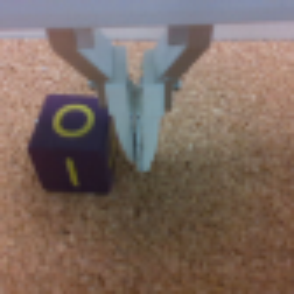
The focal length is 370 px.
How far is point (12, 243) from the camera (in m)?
0.172
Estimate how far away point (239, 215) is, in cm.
18.2
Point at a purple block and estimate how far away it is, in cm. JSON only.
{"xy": [68, 145], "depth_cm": 16.5}
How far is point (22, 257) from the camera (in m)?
0.167
